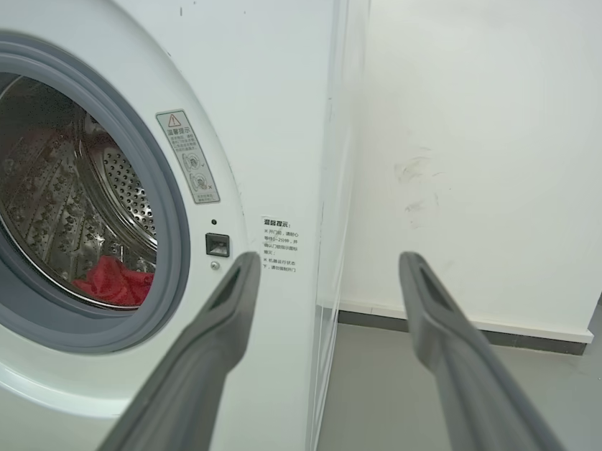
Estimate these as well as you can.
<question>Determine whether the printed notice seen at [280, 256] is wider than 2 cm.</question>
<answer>Yep.</answer>
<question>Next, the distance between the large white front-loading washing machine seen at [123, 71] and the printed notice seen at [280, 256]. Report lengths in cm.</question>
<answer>About 20 cm.</answer>
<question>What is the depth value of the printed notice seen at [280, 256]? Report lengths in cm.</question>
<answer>About 31 cm.</answer>
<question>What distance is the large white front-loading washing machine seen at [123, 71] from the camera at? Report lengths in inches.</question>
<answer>About 11 in.</answer>
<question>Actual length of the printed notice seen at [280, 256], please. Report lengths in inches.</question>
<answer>About 2 in.</answer>
